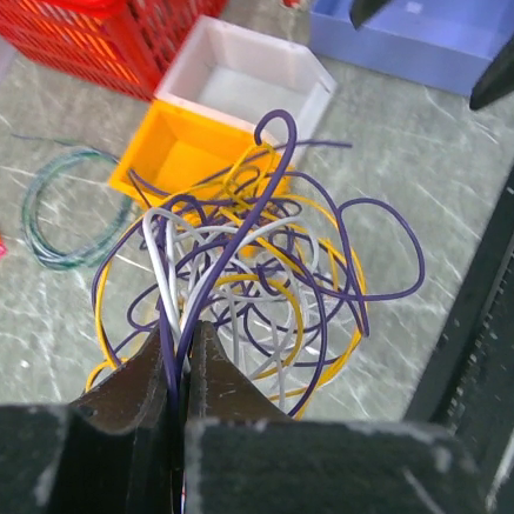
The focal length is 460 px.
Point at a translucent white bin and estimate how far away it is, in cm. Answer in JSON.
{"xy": [232, 73], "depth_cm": 62.0}
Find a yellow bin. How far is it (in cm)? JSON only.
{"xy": [178, 147], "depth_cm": 61.4}
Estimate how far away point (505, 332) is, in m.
0.487
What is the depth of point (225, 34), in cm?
55.6
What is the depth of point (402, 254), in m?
0.527
